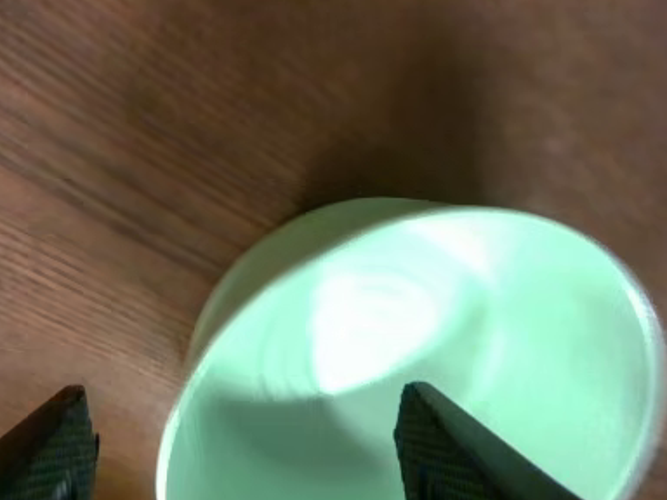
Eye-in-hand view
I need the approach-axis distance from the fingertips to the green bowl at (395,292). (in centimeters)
6.3
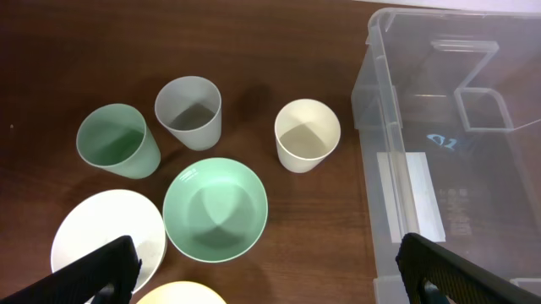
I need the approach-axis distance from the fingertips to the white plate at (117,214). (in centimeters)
19.5
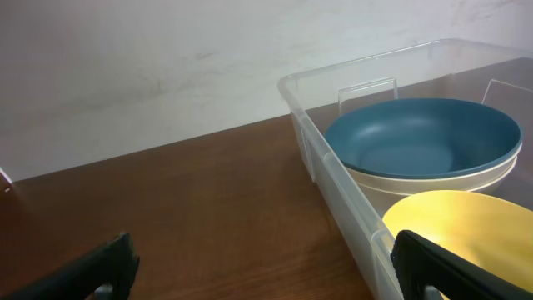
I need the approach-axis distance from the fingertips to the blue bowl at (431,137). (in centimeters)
27.5
